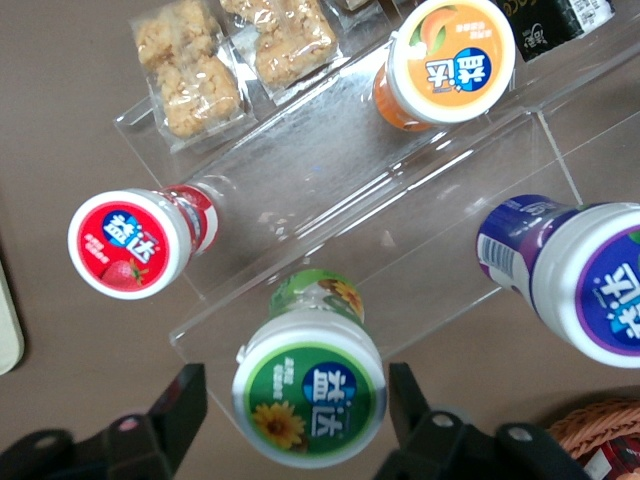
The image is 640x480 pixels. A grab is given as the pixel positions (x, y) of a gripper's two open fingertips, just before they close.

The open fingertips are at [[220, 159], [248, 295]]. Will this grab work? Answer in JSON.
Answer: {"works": false, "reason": "misses"}

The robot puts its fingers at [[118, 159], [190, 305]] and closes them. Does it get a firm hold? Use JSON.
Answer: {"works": true}

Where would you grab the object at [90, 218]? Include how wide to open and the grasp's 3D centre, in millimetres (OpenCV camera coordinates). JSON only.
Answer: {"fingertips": [[123, 170], [179, 298]], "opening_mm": 77, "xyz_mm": [-96, -2, 214]}

